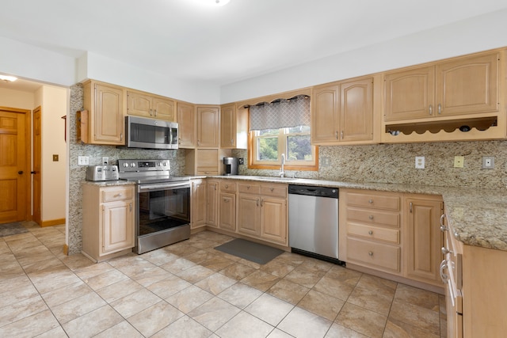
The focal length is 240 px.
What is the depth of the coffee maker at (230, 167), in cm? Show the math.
Opposite edges: (230, 157), (230, 175)
Real size ≈ 30.8 cm
Apparent size = 175 − 157 = 18 px
Distance from the camera = focal length × real size / apparent size = 240 × 30.8 / 18 = 410.7 cm
